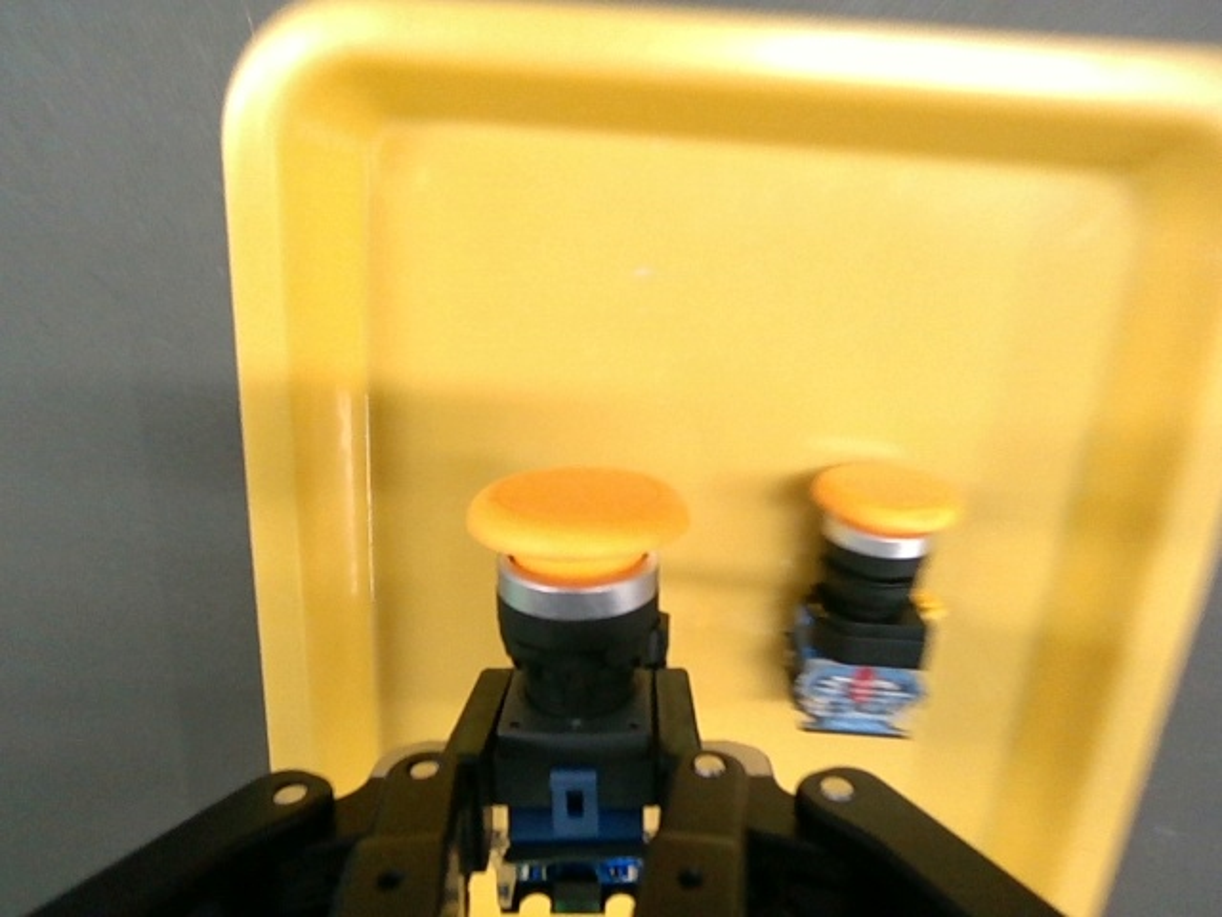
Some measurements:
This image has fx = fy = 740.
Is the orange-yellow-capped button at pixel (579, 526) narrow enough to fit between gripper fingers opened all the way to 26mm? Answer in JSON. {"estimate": false}
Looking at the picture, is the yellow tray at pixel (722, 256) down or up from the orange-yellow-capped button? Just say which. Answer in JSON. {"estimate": "up"}
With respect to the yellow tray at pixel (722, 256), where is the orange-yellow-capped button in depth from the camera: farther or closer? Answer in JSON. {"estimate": "closer"}
